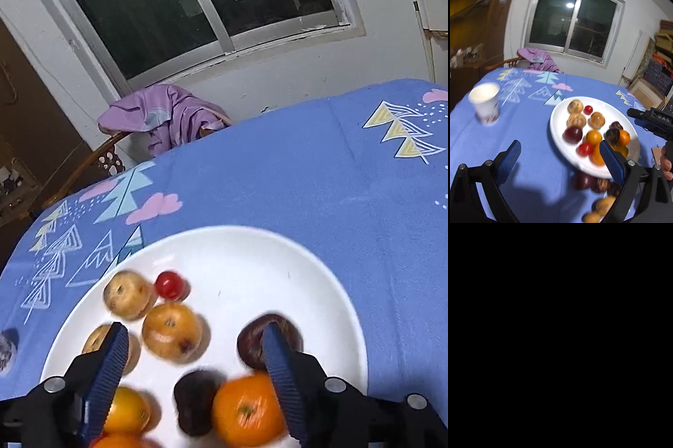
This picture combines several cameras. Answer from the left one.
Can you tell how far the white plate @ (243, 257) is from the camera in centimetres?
about 23.9 centimetres

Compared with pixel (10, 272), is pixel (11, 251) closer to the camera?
no

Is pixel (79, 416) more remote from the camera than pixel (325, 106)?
no

